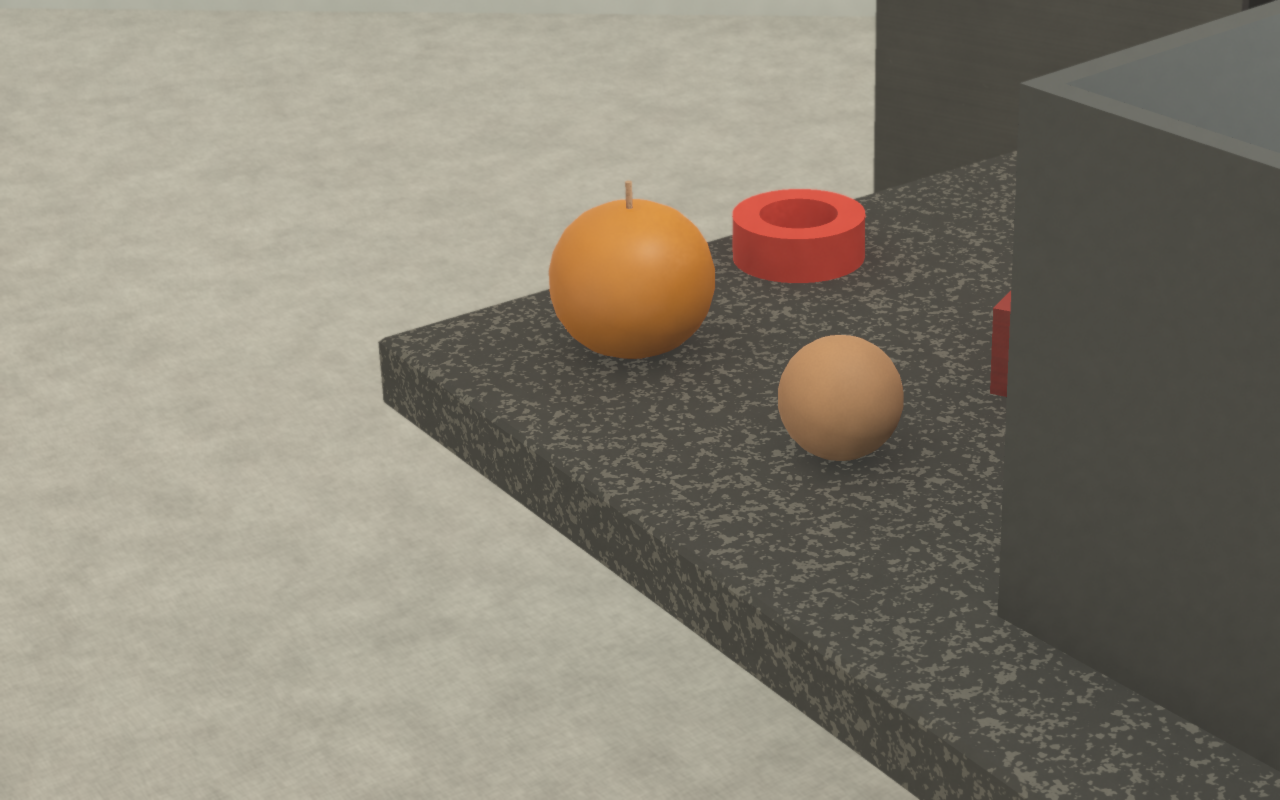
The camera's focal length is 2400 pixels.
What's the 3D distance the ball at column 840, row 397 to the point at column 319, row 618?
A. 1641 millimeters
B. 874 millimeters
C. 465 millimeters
A. 1641 millimeters
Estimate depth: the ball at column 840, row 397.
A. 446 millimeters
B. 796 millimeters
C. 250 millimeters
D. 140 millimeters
B. 796 millimeters
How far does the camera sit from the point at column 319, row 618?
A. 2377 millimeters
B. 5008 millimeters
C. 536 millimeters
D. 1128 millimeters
A. 2377 millimeters
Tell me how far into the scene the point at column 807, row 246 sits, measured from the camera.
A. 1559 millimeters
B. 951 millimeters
B. 951 millimeters
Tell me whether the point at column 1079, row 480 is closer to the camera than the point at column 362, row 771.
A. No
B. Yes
B. Yes
